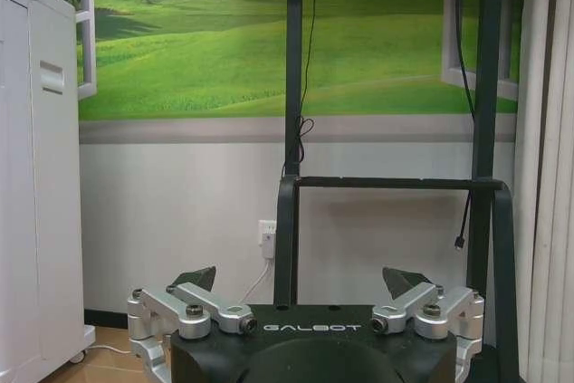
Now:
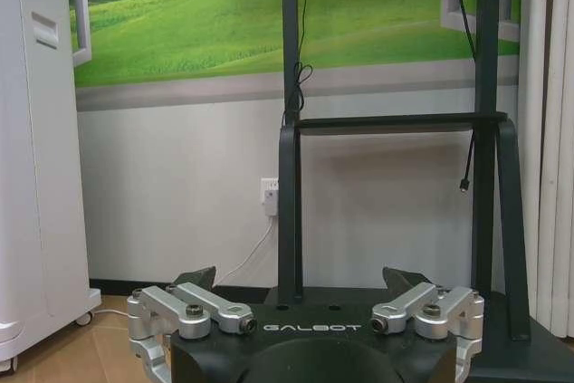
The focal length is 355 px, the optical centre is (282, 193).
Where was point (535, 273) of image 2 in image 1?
[527, 334]
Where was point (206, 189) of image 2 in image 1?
[205, 227]
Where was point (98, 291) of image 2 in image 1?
[92, 328]
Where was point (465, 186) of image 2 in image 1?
[460, 245]
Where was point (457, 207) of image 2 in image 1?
[452, 259]
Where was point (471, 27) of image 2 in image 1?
[470, 84]
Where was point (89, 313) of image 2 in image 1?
[83, 352]
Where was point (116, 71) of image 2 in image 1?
[120, 106]
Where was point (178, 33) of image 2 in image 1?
[183, 73]
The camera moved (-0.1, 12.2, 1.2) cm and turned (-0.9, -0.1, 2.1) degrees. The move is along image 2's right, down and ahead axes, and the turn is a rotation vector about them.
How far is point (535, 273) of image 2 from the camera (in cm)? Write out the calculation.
Match in image 1: (527, 334)
Lens distortion: small
With the camera's turn undone = (527, 334) rotated by (0.9, 0.1, -2.1) degrees = (531, 319)
Disparity in y = 319 - 273 = 46 px
Pixels from centre = 319 - 193 = 126 px
Depth = (focal length * move down - pixels from centre * move ahead) / disparity = (355 * 12.2 - 126 * 1.2) / 46 = (4331 - 151.2) / 46 = 4179.8 / 46 = 90.9 cm
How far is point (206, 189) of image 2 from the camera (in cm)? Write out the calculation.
Match in image 1: (205, 227)
Lens distortion: small
With the camera's turn undone = (205, 227) rotated by (0.9, 0.1, -2.1) degrees = (207, 224)
Disparity in y = 224 - 189 = 35 px
Pixels from centre = 224 - 193 = 31 px
Depth = (focal length * move down - pixels from centre * move ahead) / disparity = (355 * 12.2 - 31 * 1.2) / 35 = (4331 - 37.2) / 35 = 4293.8 / 35 = 122.7 cm
